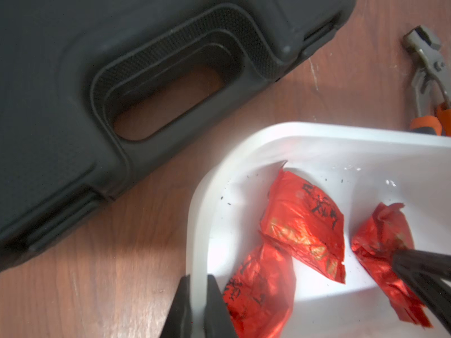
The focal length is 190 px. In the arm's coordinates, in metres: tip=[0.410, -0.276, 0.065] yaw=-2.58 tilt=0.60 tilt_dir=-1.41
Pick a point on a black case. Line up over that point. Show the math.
Black case: pixel (40, 67)
Where the gripper would land: (182, 250)
Error right in the image ≈ -0.066 m
Error up in the image ≈ 0.085 m
Image right, in the arm's axes = (cos(yaw), sin(yaw)) = (cos(-2.58), sin(-2.58)) = (-0.846, -0.533)
Image up, in the arm's axes = (-sin(yaw), cos(yaw)) = (0.533, -0.846)
Move = error right × image right + error up × image up = -0.066 × (-0.846, -0.533) + 0.085 × (0.533, -0.846) = (0.101, -0.037) m
Target = tip + move = (0.410, -0.276) + (0.101, -0.037) = (0.511, -0.313) m
Distance to move = √(0.101² + (-0.037)²) = 0.108 m
Lined up before the move (within 0.02 m)? 0.108 ≥ 0.02, so no
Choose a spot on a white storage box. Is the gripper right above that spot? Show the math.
White storage box: pixel (367, 178)
Where the gripper would land: (182, 250)
Error right in the image ≈ 0.177 m
Error up in the image ≈ 0.052 m
Image right, in the arm's axes = (cos(yaw), sin(yaw)) = (cos(-2.58), sin(-2.58)) = (-0.846, -0.533)
Image up, in the arm's axes = (-sin(yaw), cos(yaw)) = (0.533, -0.846)
Move = error right × image right + error up × image up = 0.177 × (-0.846, -0.533) + 0.052 × (0.533, -0.846) = (-0.122, -0.138) m
Target = tip + move = (0.410, -0.276) + (-0.122, -0.138) = (0.288, -0.414) m
Distance to move = √((-0.122)² + (-0.138)²) = 0.184 m
Lined up (within 0.02 m)? 0.184 ≥ 0.02, so no
